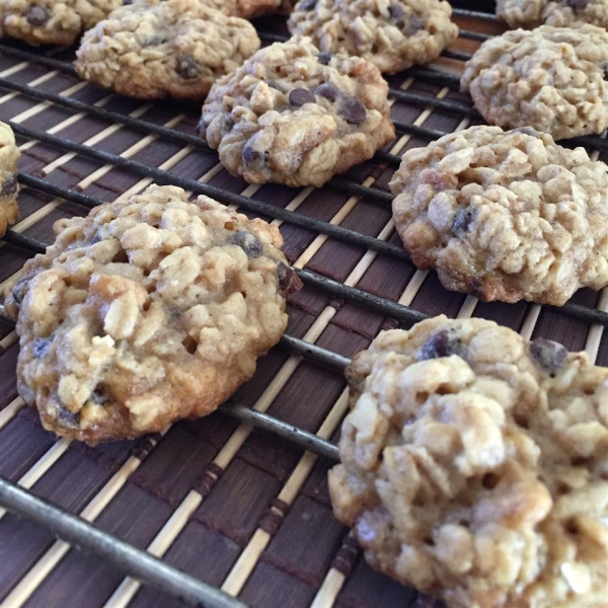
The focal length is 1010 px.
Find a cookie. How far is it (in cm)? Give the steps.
Position in the image: (147, 313)
Edges: (19, 386), (281, 238)
Size in pixels = √((281 - 19)² + (386 - 238)²) = 301 px
Physical size ≈ 6.5 cm
Depth = focal length × physical size / size in pixels = 1010 × 6.5 / 301 = 21.8 cm
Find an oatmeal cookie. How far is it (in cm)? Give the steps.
Position in the image: (298, 115)
Edges: (199, 127), (387, 104)
Size in pixels = √((387 - 199)² + (127 - 104)²) = 189 px
Physical size ≈ 5.2 cm
Depth = focal length × physical size / size in pixels = 1010 × 5.2 / 189 = 27.8 cm
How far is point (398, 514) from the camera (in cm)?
18.9
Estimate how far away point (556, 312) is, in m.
0.248
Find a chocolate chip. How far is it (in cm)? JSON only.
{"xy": [439, 346], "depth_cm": 20.5}
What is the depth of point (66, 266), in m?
0.226
